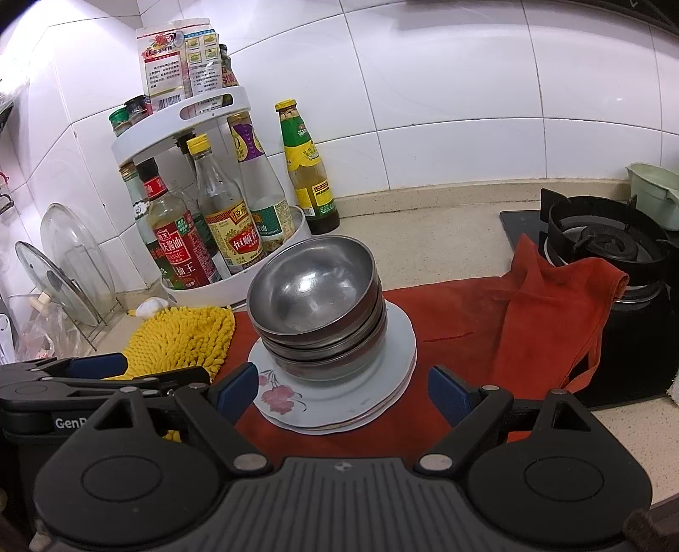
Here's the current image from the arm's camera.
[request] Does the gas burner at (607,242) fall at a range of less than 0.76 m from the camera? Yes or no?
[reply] Yes.
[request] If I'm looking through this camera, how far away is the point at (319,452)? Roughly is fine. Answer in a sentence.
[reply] The depth is 0.25 m.
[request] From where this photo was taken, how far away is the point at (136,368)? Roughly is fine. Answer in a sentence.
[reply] It's roughly 0.40 m from the lens.
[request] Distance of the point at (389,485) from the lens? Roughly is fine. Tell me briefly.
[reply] Close to 0.05 m.
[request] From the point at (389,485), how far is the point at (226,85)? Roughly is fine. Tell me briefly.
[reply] Around 0.50 m, point to point.
